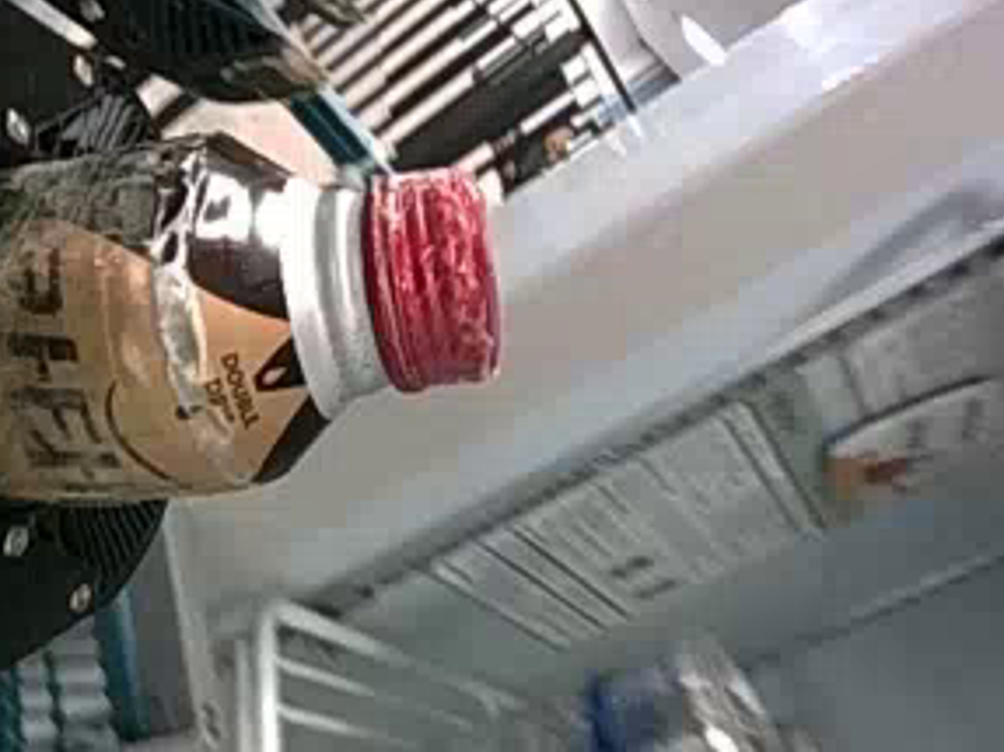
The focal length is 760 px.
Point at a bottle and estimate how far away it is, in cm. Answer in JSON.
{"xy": [99, 327], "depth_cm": 11.2}
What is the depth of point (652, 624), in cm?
39.2
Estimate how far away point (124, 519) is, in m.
0.150
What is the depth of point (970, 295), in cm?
25.2
